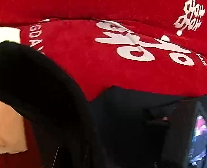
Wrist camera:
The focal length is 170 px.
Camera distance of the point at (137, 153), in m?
around 0.272 metres

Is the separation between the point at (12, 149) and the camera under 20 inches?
yes

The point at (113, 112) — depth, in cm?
around 29.6 centimetres

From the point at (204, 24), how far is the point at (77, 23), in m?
around 0.565 metres

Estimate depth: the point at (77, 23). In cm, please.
around 48.3 centimetres

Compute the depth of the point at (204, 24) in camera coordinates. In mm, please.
around 646 millimetres

